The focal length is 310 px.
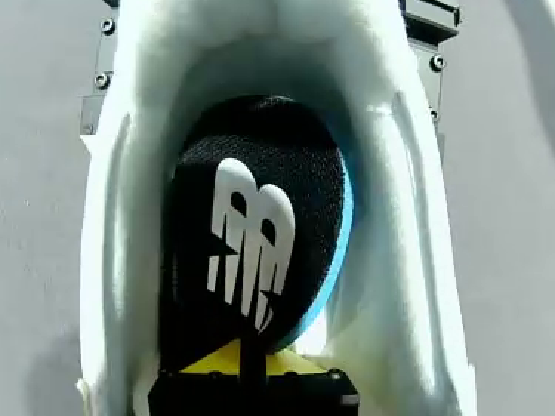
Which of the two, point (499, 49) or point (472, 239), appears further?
point (499, 49)

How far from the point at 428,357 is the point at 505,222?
0.512 feet

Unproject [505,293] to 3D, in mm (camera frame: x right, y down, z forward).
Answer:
(144, 51, 154)

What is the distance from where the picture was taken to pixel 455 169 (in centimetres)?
15.8

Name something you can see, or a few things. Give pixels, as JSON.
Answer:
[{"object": "black insole", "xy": [249, 216]}]

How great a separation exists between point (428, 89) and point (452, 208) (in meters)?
0.085

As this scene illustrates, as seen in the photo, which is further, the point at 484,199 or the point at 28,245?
the point at 484,199

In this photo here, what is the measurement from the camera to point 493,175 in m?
0.161

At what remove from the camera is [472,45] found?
17.2 centimetres

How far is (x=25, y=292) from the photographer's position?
125 millimetres

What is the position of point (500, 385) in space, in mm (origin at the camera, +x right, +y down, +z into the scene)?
(155, 117, 147)

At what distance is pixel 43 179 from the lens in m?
0.134

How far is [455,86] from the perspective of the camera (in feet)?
0.540

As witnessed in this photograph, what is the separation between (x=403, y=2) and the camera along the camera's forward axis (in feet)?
0.266

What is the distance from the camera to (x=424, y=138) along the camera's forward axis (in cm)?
5.5

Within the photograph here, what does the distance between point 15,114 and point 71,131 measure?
0.171ft

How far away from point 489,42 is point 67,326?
1.097 feet

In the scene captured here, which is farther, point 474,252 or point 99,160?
point 474,252
